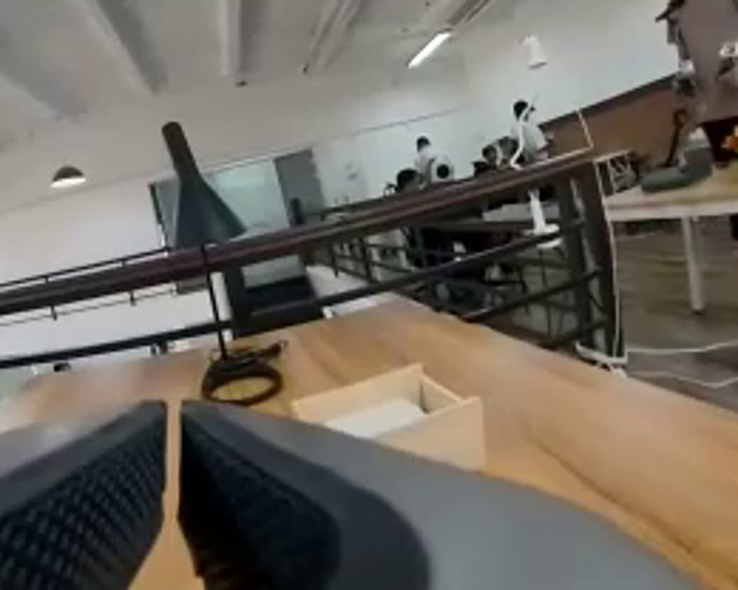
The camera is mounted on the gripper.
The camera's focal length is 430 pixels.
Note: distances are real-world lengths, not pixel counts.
The segment joining the spot at x=279, y=245 and the spot at x=447, y=378 has a length of 70 centimeters.
The photo places the spot at x=407, y=24 at a depth of 585 centimeters.
The estimated depth of the spot at x=378, y=429 from the camera is 46 centimeters.
The spot at x=339, y=15 and the spot at x=407, y=24 are 138 centimeters apart.
The camera sees the spot at x=364, y=404 at a depth of 53 centimeters.
